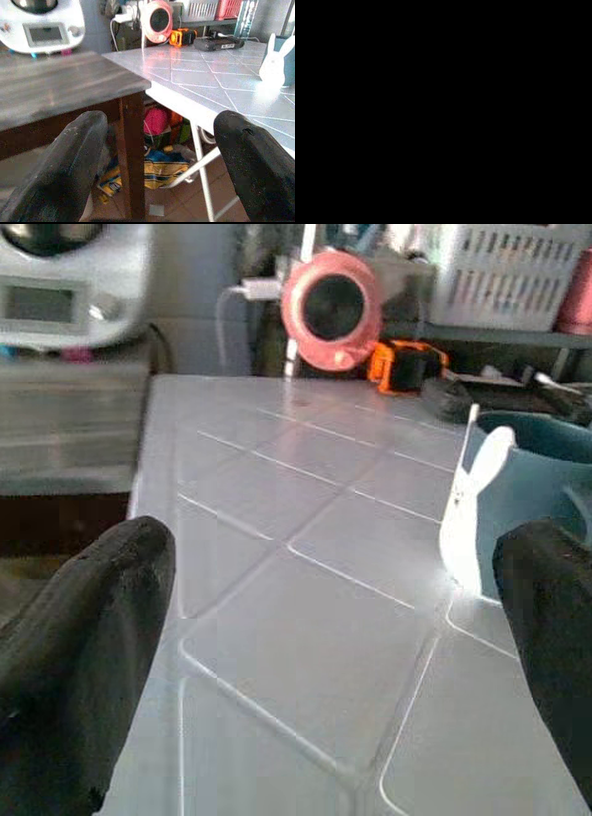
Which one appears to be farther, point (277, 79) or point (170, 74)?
point (170, 74)

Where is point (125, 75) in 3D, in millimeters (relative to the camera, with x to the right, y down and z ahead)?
(-57, -87, 469)

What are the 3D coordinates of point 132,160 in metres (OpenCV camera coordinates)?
(-0.047, 0.146, 0.547)

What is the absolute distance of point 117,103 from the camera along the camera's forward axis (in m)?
0.448

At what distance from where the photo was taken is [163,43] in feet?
2.650

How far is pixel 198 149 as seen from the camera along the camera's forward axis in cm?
68.0

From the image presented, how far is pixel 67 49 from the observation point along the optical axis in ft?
2.141

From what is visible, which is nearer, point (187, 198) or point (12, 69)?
point (12, 69)

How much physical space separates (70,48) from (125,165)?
449mm

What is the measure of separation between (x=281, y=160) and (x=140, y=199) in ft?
2.319

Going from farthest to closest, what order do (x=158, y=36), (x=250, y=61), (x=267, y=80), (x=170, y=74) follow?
(x=158, y=36)
(x=250, y=61)
(x=170, y=74)
(x=267, y=80)

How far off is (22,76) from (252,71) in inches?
23.43

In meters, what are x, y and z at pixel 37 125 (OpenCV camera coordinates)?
(-0.212, 0.028, 0.354)

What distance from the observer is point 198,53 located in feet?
2.220

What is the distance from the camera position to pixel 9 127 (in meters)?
0.302

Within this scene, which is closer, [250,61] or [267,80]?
[267,80]

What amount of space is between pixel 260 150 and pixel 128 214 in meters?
0.764

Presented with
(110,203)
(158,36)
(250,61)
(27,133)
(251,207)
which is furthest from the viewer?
(110,203)

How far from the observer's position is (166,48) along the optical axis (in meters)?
0.755

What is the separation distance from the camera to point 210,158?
58.0cm

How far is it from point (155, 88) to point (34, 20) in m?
0.510

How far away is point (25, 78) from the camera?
454 mm

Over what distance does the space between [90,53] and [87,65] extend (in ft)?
0.501
